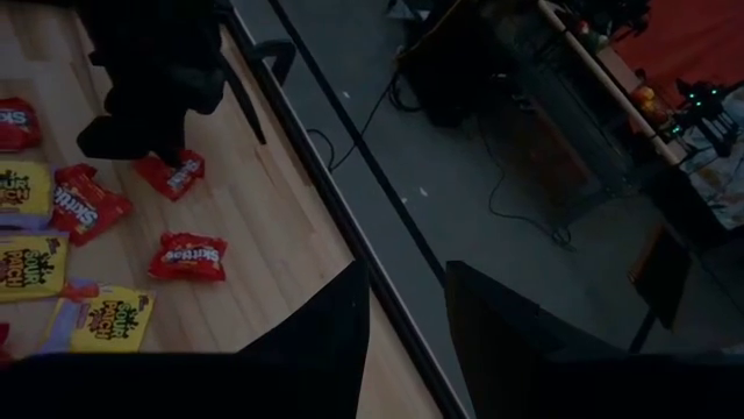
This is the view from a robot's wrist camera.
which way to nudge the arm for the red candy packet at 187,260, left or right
left
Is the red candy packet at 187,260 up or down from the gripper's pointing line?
down
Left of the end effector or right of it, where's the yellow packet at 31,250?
left
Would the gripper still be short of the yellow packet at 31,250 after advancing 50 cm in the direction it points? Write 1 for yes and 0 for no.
0
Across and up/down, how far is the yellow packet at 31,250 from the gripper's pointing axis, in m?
left 0.340 m, down 0.105 m
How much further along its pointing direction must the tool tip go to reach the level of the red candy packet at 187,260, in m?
0.284 m
